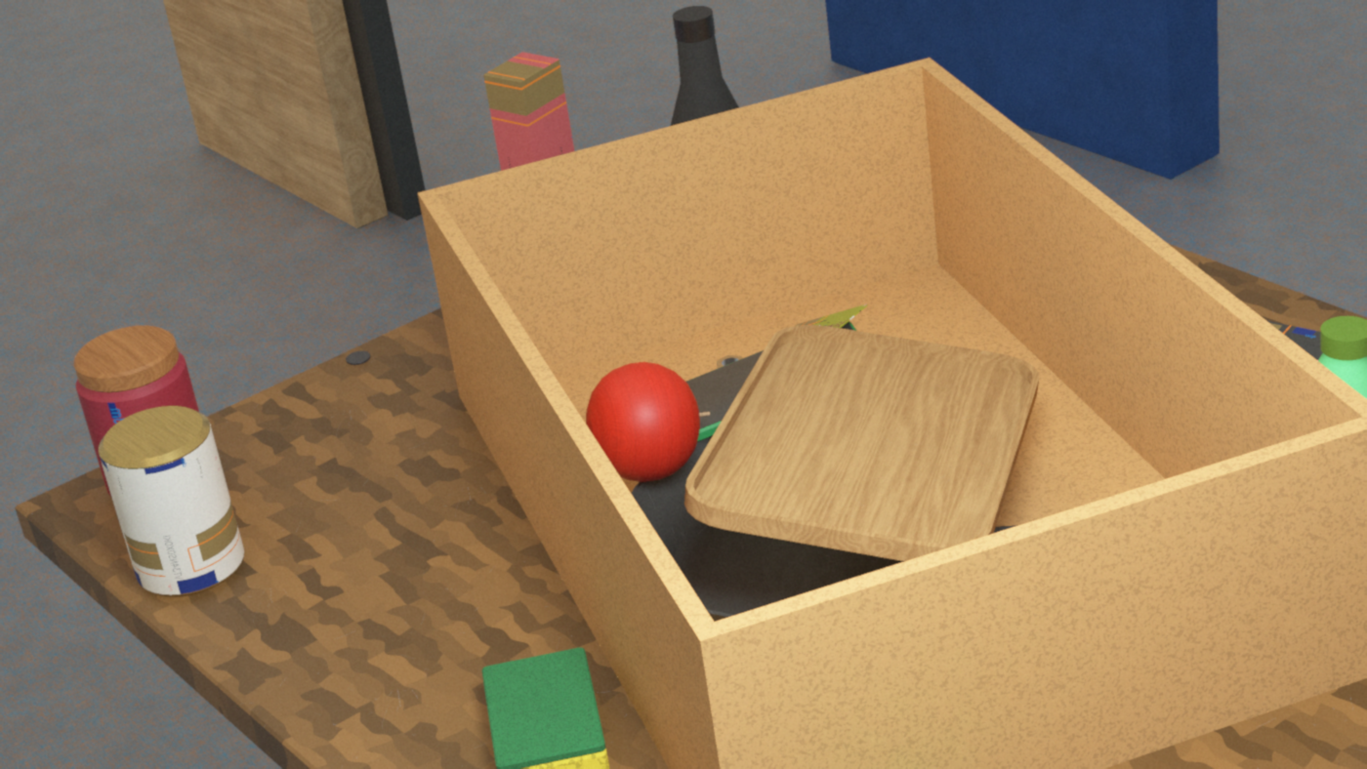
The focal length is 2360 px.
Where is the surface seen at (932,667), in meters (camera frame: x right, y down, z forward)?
(0.131, 0.149, 1.239)

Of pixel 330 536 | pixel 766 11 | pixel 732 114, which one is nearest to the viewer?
pixel 330 536

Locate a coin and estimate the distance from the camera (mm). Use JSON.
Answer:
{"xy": [357, 357], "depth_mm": 1834}

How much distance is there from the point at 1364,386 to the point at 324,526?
0.702 m

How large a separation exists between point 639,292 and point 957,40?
2.255 metres

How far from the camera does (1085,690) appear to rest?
4.209 ft

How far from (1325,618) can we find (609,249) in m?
0.633

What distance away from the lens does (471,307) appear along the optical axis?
1.591 metres

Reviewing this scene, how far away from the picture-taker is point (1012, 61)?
3822mm

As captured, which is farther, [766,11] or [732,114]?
[766,11]

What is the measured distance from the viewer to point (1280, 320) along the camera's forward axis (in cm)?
170.7

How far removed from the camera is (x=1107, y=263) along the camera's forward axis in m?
1.538

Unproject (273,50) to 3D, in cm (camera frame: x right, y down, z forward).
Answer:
(-66.6, -54.4, 383.4)

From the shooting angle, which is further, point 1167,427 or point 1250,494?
point 1167,427

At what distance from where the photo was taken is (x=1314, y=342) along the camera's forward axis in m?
1.601

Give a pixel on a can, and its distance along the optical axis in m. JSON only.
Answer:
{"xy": [172, 501], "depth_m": 1.540}

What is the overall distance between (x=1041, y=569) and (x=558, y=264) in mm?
599

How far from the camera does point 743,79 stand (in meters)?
4.195

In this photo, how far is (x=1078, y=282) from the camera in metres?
1.593
